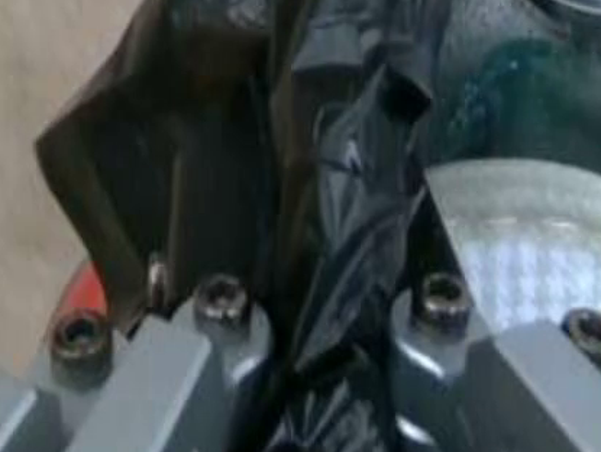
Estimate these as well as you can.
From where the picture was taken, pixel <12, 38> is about 59 cm away.
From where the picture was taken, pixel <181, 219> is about 11 cm away.
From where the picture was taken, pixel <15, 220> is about 54 cm away.
